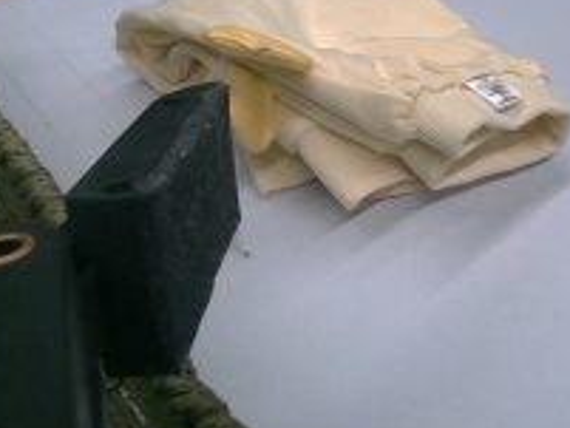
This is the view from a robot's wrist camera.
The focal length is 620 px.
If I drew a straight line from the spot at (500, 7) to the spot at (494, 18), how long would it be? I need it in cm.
1.6 cm
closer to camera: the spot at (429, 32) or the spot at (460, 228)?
the spot at (460, 228)
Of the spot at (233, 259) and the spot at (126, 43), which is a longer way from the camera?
the spot at (126, 43)
